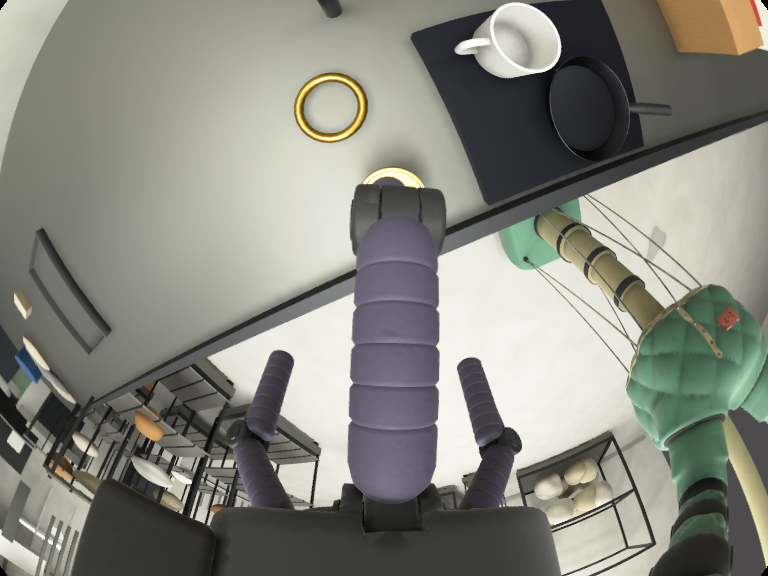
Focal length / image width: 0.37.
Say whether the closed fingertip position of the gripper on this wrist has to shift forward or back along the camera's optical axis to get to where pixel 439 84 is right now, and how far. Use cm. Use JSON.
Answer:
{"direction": "forward", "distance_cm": 20.4}

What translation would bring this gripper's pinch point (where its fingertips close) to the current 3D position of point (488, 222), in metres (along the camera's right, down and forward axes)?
(0.178, -0.125, 0.319)

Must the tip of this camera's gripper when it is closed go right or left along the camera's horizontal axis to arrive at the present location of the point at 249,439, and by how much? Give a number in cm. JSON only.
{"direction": "left", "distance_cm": 5.3}

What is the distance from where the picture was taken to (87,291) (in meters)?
0.56

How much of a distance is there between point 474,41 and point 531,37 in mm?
124

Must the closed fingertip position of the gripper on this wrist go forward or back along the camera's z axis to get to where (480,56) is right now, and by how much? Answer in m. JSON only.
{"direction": "forward", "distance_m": 0.157}

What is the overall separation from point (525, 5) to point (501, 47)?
96mm

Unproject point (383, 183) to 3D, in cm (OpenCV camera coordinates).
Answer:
(0.0, -3.1, 8.2)

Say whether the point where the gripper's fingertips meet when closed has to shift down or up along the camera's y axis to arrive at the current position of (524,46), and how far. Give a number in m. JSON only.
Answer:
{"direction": "up", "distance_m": 0.378}

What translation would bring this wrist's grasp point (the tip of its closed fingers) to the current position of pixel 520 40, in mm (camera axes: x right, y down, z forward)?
(207, -385, 148)

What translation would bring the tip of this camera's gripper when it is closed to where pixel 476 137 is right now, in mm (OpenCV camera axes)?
(142, -243, 246)

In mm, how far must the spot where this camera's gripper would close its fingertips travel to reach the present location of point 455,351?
1895

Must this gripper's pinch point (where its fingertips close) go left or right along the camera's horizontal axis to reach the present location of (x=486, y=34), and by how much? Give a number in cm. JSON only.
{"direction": "right", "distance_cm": 12.8}

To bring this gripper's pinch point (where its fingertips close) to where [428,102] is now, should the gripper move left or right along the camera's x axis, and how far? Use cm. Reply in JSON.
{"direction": "right", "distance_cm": 7.1}

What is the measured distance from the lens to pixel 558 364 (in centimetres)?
204.7

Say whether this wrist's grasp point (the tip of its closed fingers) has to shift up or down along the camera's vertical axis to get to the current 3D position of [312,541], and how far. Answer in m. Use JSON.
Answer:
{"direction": "down", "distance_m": 0.019}

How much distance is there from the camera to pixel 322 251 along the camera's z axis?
51.1 centimetres

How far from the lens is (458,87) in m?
0.34

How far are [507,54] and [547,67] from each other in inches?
3.62

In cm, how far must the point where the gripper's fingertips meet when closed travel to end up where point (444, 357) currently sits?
191.7
